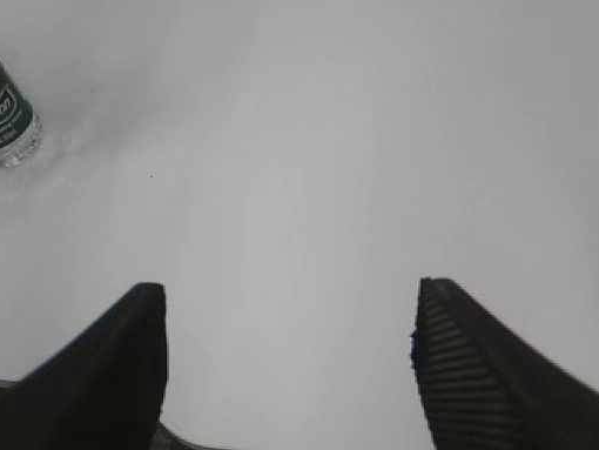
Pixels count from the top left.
The z-distance from the camera to pixel (x=242, y=205) is 42.3 centimeters.
distance from pixel (x=172, y=268) to pixel (x=204, y=388) is roughly 8.7 centimeters
The distance from the camera to pixel (x=558, y=280) is 38.2 centimeters.
The camera is separated from pixel (x=313, y=358) by 35.6 centimeters.
From the lens, pixel (x=172, y=268) is about 39.4 centimeters away.
Pixel (x=204, y=388) appears at a camera distance of 34.7 centimeters.
Measured from the camera, pixel (x=118, y=290) is 38.5 centimeters away.
